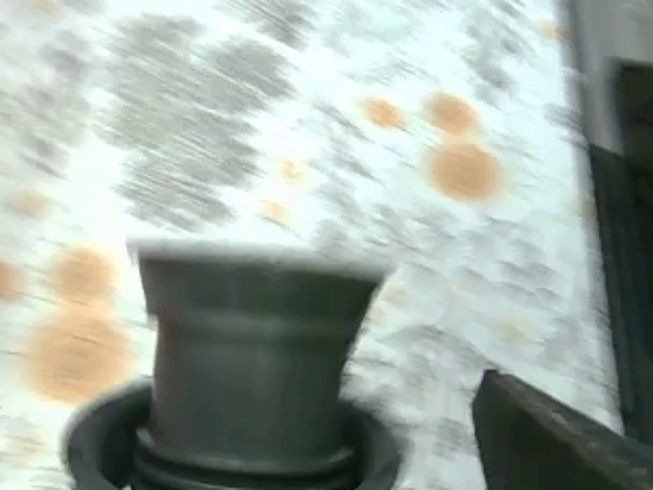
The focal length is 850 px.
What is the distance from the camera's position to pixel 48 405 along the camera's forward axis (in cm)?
33.5

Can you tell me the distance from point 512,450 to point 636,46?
1.461 feet

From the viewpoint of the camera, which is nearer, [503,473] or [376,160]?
[503,473]

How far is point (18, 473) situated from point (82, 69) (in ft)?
0.74

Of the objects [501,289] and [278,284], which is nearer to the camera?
[278,284]

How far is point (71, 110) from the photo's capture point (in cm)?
43.0

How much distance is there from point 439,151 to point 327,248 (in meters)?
0.09

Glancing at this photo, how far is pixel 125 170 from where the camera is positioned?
413mm

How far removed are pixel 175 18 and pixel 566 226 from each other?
0.24m

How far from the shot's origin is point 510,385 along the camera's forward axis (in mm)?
141

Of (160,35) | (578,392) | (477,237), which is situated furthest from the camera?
(160,35)

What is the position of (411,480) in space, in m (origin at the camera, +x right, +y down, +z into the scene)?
(0.034, 0.096, 0.343)

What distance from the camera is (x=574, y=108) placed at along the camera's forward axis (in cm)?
49.1

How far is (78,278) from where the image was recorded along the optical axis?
0.37 m

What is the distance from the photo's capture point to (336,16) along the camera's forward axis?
506 mm

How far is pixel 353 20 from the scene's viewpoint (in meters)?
0.51

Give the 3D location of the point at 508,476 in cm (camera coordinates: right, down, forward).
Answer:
(2.9, 3.7, 13.6)

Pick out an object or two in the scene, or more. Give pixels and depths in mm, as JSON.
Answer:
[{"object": "short dark grey plastic fitting", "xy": [260, 329], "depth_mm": 156}]
